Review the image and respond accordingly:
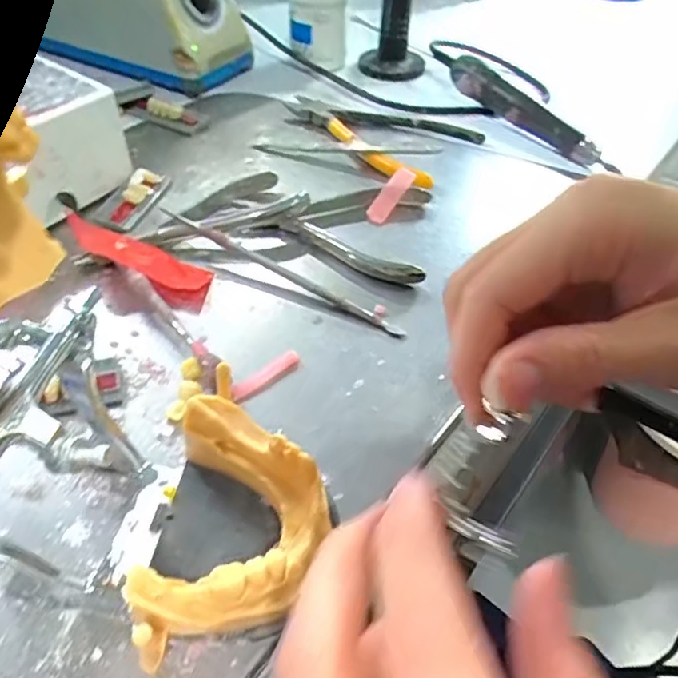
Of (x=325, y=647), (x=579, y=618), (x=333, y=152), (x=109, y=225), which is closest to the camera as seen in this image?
(x=325, y=647)

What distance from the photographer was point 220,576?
0.170 metres

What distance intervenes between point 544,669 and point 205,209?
307 mm

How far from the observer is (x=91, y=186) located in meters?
0.364

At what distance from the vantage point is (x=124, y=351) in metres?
0.279

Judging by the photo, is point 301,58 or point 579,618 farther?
point 579,618

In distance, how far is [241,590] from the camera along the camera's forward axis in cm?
17.0

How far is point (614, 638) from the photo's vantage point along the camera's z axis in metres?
1.072

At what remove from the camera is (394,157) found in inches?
16.07

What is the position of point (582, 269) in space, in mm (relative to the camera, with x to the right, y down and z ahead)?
(70, -20, 173)

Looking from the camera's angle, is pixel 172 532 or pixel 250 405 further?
pixel 250 405

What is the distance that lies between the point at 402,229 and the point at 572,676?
278 mm

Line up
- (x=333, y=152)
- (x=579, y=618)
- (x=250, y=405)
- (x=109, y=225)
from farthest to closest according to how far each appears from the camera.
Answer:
(x=579, y=618) > (x=333, y=152) > (x=109, y=225) > (x=250, y=405)

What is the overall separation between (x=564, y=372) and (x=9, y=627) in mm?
189

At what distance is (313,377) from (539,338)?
0.410 feet

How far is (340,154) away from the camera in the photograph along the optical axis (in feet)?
1.380

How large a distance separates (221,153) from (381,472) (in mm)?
281

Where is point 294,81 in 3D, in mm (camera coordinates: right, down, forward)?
(-40, -235, 545)

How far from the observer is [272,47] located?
55.7 centimetres

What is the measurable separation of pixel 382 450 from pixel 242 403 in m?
0.064

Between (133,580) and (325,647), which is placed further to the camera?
(133,580)

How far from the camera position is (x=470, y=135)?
0.459 metres

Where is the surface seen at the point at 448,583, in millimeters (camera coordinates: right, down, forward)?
(20, 44, 108)
